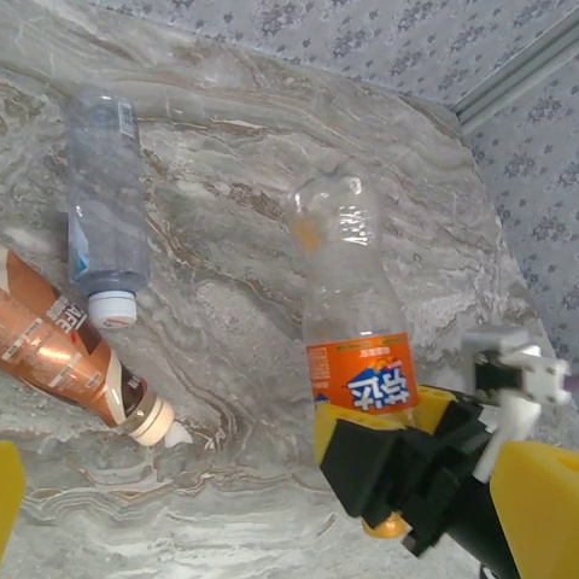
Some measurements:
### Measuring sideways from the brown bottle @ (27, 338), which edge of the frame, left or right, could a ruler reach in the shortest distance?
Left

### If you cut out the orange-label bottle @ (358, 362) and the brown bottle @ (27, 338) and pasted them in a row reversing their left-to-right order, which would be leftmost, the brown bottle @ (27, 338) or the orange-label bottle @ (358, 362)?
The orange-label bottle

